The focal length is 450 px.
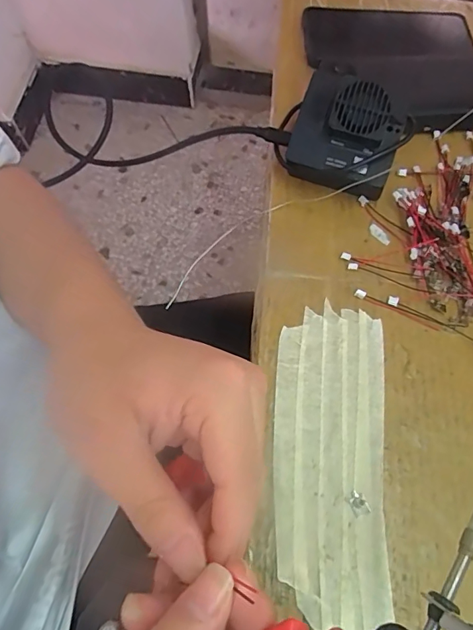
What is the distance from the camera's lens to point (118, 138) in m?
1.35

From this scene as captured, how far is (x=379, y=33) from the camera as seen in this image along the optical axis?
456mm

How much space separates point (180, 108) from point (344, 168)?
1.28 metres

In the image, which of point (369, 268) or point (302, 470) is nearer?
point (302, 470)

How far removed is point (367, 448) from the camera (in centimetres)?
26.8

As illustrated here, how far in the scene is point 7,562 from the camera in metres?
0.32

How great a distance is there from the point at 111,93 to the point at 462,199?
1.37 meters

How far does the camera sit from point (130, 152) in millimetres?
1364

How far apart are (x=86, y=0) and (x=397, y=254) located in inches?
53.26

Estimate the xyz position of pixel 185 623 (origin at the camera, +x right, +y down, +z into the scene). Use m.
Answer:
(-0.015, 0.099, 0.146)

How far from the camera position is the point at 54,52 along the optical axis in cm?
138.6

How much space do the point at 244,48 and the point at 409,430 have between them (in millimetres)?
1819

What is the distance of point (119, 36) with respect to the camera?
134.3 centimetres

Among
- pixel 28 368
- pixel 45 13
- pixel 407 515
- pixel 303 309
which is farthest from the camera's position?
pixel 45 13

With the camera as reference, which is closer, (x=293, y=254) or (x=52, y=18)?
(x=293, y=254)

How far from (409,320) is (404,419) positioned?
72 millimetres

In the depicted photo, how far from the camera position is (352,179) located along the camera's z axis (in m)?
0.33

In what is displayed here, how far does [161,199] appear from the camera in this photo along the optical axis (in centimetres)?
134.7

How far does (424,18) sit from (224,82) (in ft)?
3.78

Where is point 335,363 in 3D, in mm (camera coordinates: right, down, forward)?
(68, 32, 295)

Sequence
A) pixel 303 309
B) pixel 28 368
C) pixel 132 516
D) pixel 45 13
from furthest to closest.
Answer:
pixel 45 13 → pixel 28 368 → pixel 303 309 → pixel 132 516

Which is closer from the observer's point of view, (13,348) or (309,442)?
(309,442)

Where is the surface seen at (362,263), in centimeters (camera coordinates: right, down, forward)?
(9.4, -3.7, 32.2)
